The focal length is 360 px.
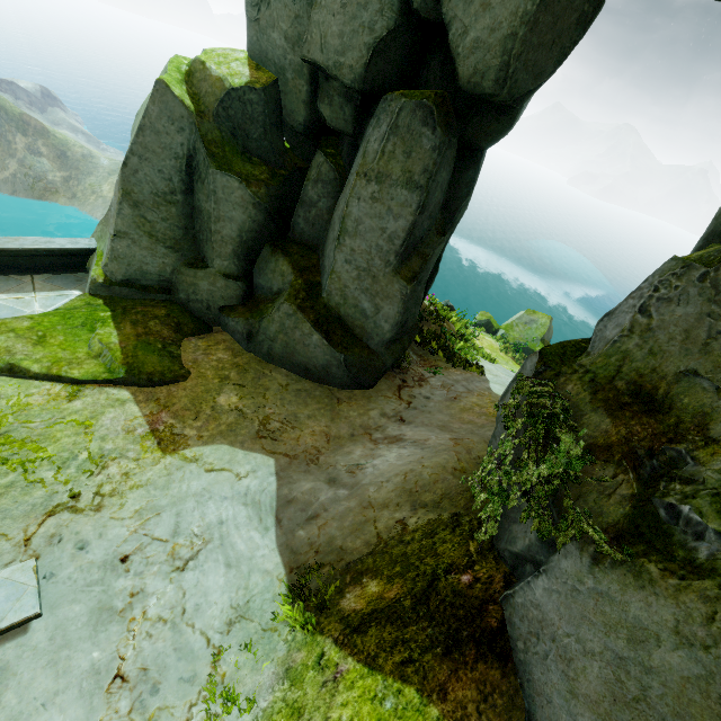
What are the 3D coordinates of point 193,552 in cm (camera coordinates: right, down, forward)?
(-274, 315, 591)

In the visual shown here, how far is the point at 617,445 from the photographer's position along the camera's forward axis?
3949 mm

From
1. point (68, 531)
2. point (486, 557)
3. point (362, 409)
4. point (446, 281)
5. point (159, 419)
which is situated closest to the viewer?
point (486, 557)

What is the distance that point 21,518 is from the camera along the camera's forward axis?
5.60 metres

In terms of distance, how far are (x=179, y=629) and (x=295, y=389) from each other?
5314 mm

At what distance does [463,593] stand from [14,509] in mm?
6844

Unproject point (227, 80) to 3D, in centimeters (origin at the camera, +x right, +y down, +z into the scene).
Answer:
(-329, -690, 889)

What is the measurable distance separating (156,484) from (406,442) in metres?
4.88

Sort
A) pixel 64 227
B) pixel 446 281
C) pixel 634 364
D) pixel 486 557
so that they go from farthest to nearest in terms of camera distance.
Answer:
pixel 446 281 → pixel 64 227 → pixel 486 557 → pixel 634 364

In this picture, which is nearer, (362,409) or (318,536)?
(318,536)

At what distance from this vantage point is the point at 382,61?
7672 millimetres

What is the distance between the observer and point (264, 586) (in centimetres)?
590

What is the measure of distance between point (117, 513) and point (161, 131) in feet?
27.8

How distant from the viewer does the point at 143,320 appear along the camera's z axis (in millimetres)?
9352

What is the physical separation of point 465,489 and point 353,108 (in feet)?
29.2

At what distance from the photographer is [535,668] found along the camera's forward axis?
3.72m

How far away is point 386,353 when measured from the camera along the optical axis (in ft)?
32.4

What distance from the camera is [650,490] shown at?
12.2ft

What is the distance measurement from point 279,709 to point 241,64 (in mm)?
13107

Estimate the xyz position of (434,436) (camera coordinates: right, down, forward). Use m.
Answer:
(1.60, 1.65, 7.81)

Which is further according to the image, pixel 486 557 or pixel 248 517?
pixel 248 517

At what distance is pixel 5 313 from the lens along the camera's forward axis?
9359mm

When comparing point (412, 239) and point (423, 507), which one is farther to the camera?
point (412, 239)
